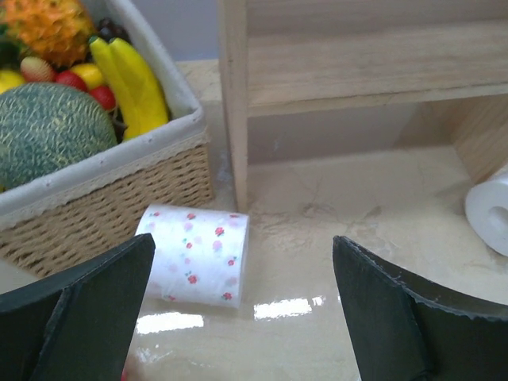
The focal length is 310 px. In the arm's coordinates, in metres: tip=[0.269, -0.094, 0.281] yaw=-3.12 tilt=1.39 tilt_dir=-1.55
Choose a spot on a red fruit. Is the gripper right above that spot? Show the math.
Red fruit: at (103, 94)
Where the gripper would land: (247, 327)
Error right in the image: about -0.201 m
Error up in the image: about 0.280 m
Image right, in the arm's axes = (cos(yaw), sin(yaw)) = (cos(-3.12), sin(-3.12)) = (-1.000, -0.022)
Image up, in the arm's axes = (-sin(yaw), cos(yaw)) = (0.022, -1.000)
Move = error right * image right + error up * image up = -0.201 * (-1.000, -0.022) + 0.280 * (0.022, -1.000) = (0.207, -0.276) m
New position = tip + move = (0.269, -0.094) + (0.207, -0.276) = (0.476, -0.370) m
Distance to move = sqrt(0.207^2 + (-0.276)^2) = 0.345 m
Lined up (within 0.02 m)? 0.345 >= 0.02, so no
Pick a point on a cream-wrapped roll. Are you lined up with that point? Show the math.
Cream-wrapped roll: at (198, 265)
Where the gripper would land: (247, 327)
Error right in the image: about -0.050 m
Error up in the image: about 0.046 m
Image right, in the arm's axes = (cos(yaw), sin(yaw)) = (cos(-3.12), sin(-3.12)) = (-1.000, -0.022)
Image up, in the arm's axes = (-sin(yaw), cos(yaw)) = (0.022, -1.000)
Move = error right * image right + error up * image up = -0.050 * (-1.000, -0.022) + 0.046 * (0.022, -1.000) = (0.051, -0.045) m
New position = tip + move = (0.269, -0.094) + (0.051, -0.045) = (0.320, -0.139) m
Distance to move = sqrt(0.051^2 + (-0.045)^2) = 0.068 m
Lined up (within 0.02 m)? 0.068 >= 0.02, so no
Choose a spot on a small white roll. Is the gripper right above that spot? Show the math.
Small white roll: at (487, 198)
Where the gripper would land: (247, 327)
Error right in the image: about 0.323 m
Error up in the image: about 0.152 m
Image right, in the arm's axes = (cos(yaw), sin(yaw)) = (cos(-3.12), sin(-3.12)) = (-1.000, -0.022)
Image up, in the arm's axes = (-sin(yaw), cos(yaw)) = (0.022, -1.000)
Move = error right * image right + error up * image up = 0.323 * (-1.000, -0.022) + 0.152 * (0.022, -1.000) = (-0.320, -0.159) m
New position = tip + move = (0.269, -0.094) + (-0.320, -0.159) = (-0.051, -0.253) m
Distance to move = sqrt((-0.320)^2 + (-0.159)^2) = 0.357 m
Lined up (within 0.02 m)? 0.357 >= 0.02, so no
